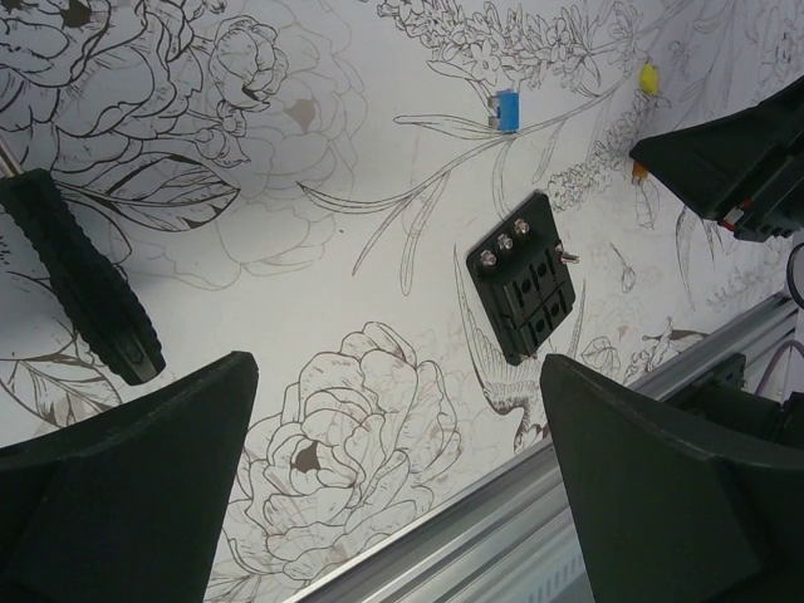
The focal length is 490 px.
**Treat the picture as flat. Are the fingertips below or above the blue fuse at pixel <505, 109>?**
below

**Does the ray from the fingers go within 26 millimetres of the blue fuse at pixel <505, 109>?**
no

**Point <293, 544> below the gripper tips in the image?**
yes

